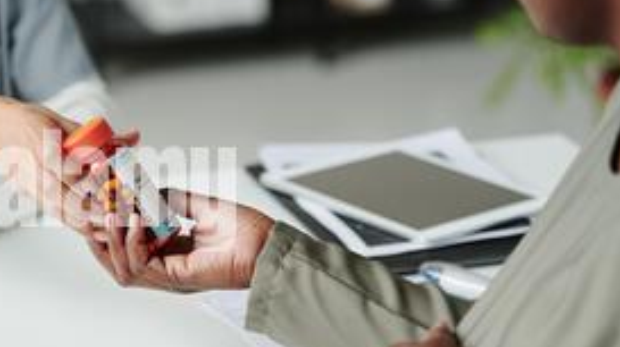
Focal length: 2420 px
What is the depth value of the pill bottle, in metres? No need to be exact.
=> 1.7 metres
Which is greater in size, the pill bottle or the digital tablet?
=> the digital tablet
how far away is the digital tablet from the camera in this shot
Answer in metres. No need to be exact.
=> 2.0 metres
